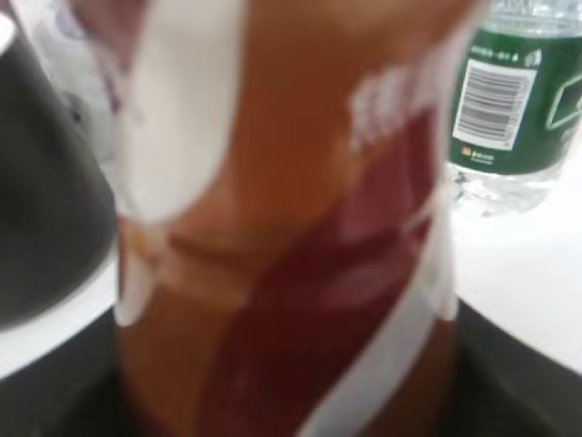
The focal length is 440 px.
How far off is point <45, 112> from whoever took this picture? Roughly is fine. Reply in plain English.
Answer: It's roughly 15 cm from the lens.
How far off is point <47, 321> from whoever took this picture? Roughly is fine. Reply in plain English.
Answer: It's roughly 16 cm from the lens.
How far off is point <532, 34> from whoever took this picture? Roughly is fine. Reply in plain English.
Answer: It's roughly 14 cm from the lens.
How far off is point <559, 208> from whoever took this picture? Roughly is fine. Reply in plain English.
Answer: It's roughly 18 cm from the lens.
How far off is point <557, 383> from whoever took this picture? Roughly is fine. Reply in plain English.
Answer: It's roughly 7 cm from the lens.
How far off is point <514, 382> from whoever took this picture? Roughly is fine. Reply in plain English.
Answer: It's roughly 7 cm from the lens.
